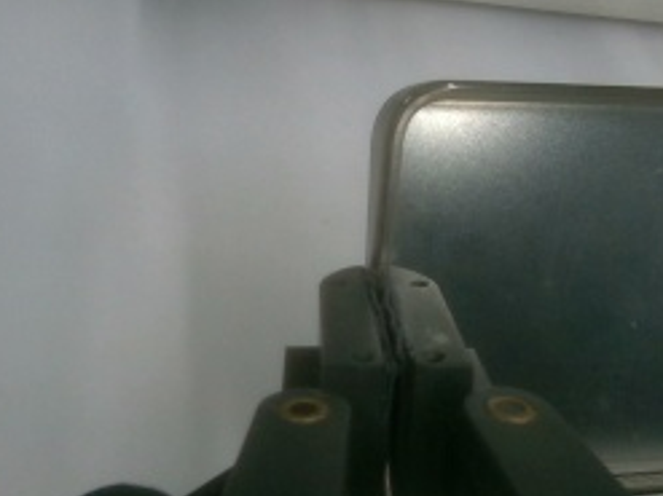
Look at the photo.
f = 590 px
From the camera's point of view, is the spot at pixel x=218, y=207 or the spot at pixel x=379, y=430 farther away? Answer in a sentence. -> The spot at pixel x=218, y=207 is further away.
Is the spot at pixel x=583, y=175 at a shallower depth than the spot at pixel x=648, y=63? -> yes
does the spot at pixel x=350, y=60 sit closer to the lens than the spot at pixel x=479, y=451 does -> no
